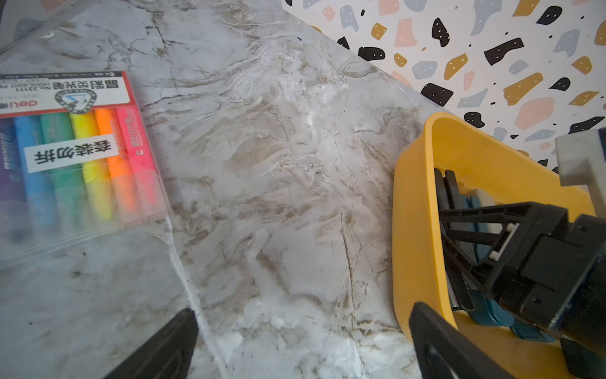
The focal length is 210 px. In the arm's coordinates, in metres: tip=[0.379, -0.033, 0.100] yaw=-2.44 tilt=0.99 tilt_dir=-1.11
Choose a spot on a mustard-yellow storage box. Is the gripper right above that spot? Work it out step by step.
Mustard-yellow storage box: at (417, 230)
Spot straight below the gripper: (262, 316)
Error right in the image ≈ 0.120 m
Error up in the image ≈ 0.062 m
Image right, in the arm's axes = (cos(yaw), sin(yaw)) = (cos(-2.44), sin(-2.44)) = (-0.764, -0.645)
Image up, in the arm's axes = (-sin(yaw), cos(yaw)) = (0.645, -0.764)
Move = error right * image right + error up * image up = 0.120 * (-0.764, -0.645) + 0.062 * (0.645, -0.764) = (-0.052, -0.125) m
Goal = tip + move = (0.379, -0.033) + (-0.052, -0.125) = (0.327, -0.158) m
Length of the move = sqrt((-0.052)^2 + (-0.125)^2) = 0.135 m
Lined up (within 0.02 m)? 0.135 >= 0.02, so no
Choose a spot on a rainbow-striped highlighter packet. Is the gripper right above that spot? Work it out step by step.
Rainbow-striped highlighter packet: at (75, 157)
Spot straight below the gripper: (262, 316)
Error right in the image ≈ -0.146 m
Error up in the image ≈ 0.096 m
Image right, in the arm's axes = (cos(yaw), sin(yaw)) = (cos(-2.44), sin(-2.44)) = (-0.764, -0.645)
Image up, in the arm's axes = (-sin(yaw), cos(yaw)) = (0.645, -0.764)
Move = error right * image right + error up * image up = -0.146 * (-0.764, -0.645) + 0.096 * (0.645, -0.764) = (0.173, 0.021) m
Goal = tip + move = (0.379, -0.033) + (0.173, 0.021) = (0.552, -0.012) m
Length of the move = sqrt(0.173^2 + 0.021^2) = 0.174 m
Lined up (within 0.02 m)? 0.174 >= 0.02, so no
